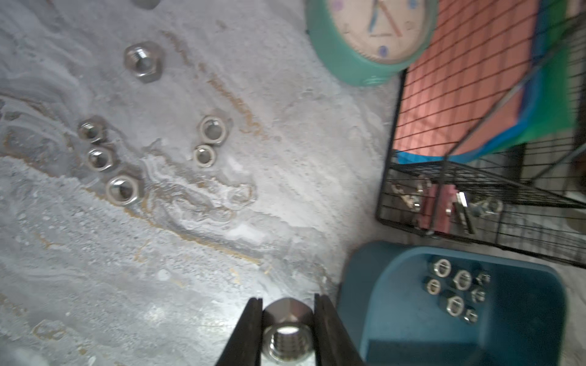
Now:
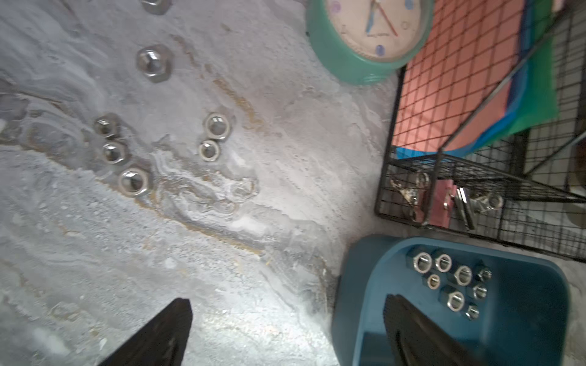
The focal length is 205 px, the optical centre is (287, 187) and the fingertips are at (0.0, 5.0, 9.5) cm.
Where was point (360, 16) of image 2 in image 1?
[363, 14]
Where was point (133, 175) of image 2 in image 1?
[122, 183]
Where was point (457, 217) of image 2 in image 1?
[457, 221]
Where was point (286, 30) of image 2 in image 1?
[285, 28]
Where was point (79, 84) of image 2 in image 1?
[60, 84]
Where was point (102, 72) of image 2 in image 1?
[86, 70]
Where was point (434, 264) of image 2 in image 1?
[433, 269]
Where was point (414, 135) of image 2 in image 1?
[417, 140]
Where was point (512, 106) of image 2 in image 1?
[523, 115]
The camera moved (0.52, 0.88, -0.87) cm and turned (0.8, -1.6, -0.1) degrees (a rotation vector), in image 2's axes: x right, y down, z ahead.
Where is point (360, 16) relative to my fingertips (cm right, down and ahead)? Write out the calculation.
Match in image 1: (363, 14)
Lens distortion: small
Without the rotation = (363, 14) rotated by (-0.8, 1.6, 0.1) degrees = (369, 17)
Disparity in x = 369 - 360 = 9 px, too small to triangulate
Estimated depth ≈ 19.5 cm
Right of the camera ≈ 7.0 cm
Down from the camera ≈ -15.3 cm
Offset = (right, down, depth) - fingertips = (7.0, -15.3, 19.5) - (0.0, 5.0, 9.5) = (7.0, -20.3, 10.0) cm
If I closed now, would that point be between the fingertips? no
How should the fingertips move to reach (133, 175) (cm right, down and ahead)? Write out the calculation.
Match in image 1: (122, 183)
Lens distortion: small, but non-square pixels can throw off triangulation
Estimated depth ≈ 18.8 cm
Right of the camera = (x - centre x) * depth / focal length = (133 - 287) * 18.8 / 205 = -14.1 cm
Down from the camera = (y - centre y) * depth / focal length = (175 - 187) * 18.8 / 205 = -1.1 cm
Offset = (right, down, depth) - fingertips = (-14.1, -1.1, 18.8) - (0.0, 5.0, 9.5) = (-14.1, -6.1, 9.3) cm
If I closed now, would that point be between the fingertips? no
